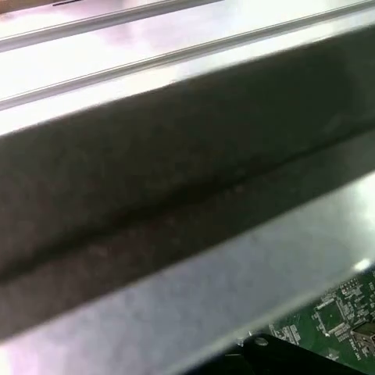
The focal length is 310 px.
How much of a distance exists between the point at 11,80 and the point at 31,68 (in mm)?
14

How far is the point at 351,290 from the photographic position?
0.197 meters

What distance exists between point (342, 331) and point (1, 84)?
25.0 centimetres

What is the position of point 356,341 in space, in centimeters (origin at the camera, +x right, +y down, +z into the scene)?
(10.1, 9.3, 19.2)

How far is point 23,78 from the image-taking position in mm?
178

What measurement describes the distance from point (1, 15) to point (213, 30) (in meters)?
0.137

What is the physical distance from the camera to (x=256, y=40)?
22.2cm

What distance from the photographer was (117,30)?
0.657ft

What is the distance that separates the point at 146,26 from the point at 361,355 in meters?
0.246

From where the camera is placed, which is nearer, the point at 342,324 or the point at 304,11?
the point at 342,324

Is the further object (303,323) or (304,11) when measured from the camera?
(304,11)

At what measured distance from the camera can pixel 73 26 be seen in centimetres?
19.3

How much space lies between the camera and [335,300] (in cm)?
19.3

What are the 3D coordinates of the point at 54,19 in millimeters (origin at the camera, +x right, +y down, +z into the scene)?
(-85, -107, 191)

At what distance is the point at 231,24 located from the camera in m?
0.220

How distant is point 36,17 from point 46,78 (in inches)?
1.70

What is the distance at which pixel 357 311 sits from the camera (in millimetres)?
196

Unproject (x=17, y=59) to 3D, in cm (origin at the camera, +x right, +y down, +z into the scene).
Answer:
(-10.3, -7.8, 17.9)

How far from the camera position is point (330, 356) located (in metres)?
0.185
